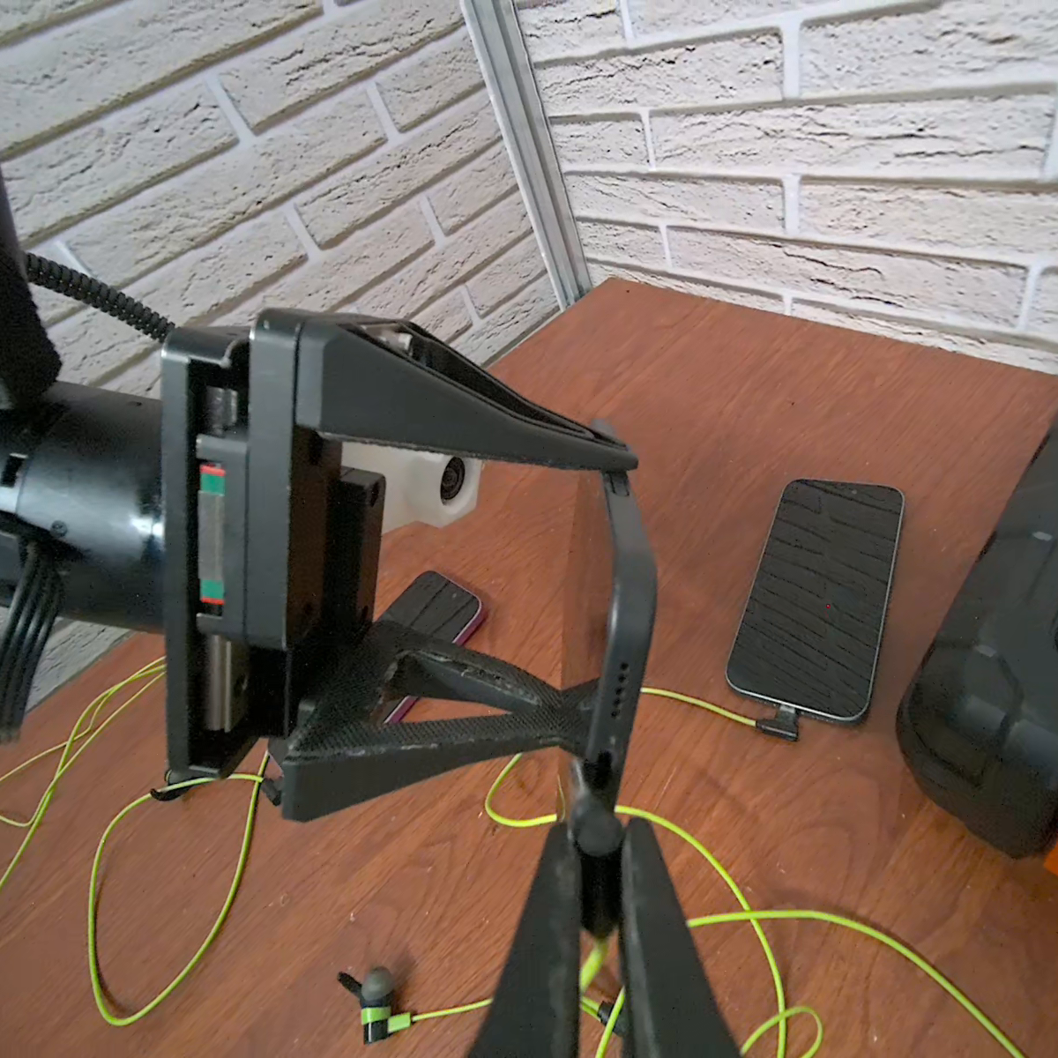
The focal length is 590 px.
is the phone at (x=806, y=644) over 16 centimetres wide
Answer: No
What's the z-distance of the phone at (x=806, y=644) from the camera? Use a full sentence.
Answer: Looking through the camera, the phone at (x=806, y=644) is about 30 centimetres away.
